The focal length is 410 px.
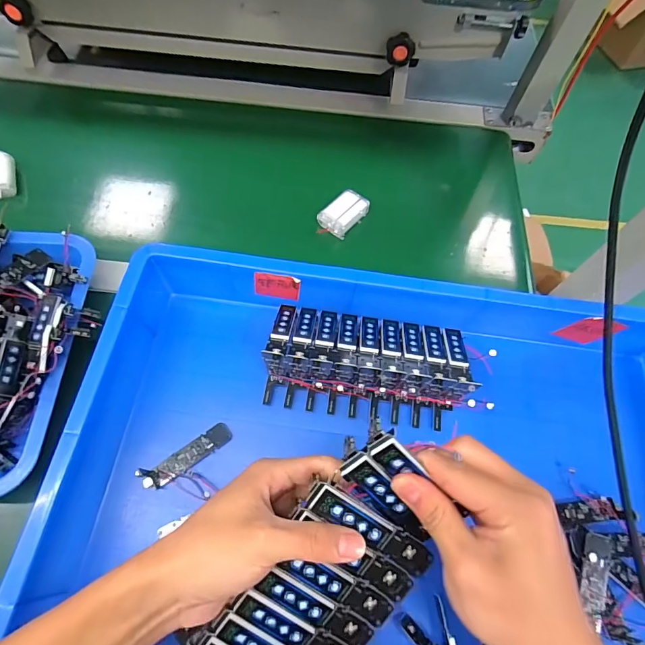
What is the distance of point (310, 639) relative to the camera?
253 mm

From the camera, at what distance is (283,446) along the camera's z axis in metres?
0.385

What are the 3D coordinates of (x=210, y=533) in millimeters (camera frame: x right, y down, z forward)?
(-63, 118, 228)

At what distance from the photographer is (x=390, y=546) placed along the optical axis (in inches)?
9.69

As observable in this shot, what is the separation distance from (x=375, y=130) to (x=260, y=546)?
0.699m

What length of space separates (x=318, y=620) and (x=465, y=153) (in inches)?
27.32

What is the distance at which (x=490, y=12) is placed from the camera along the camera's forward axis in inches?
19.90

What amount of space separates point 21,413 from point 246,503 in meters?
0.255

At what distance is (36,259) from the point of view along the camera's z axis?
424 millimetres

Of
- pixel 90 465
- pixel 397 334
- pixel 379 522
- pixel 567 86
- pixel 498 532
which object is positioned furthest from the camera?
pixel 567 86

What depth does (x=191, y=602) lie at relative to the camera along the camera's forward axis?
0.751 feet

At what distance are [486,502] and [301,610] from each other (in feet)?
0.429

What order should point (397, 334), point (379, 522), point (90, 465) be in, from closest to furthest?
1. point (379, 522)
2. point (90, 465)
3. point (397, 334)

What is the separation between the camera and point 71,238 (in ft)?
1.432

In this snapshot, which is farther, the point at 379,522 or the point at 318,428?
the point at 318,428

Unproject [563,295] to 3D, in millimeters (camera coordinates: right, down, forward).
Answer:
(247, -28, 418)

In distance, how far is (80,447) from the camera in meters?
0.314

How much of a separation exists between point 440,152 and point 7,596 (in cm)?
78.1

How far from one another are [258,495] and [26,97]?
2.358 ft

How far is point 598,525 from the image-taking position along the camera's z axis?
1.175 ft

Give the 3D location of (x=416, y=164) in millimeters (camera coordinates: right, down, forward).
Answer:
(175, -294, 758)

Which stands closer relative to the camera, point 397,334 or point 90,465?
point 90,465
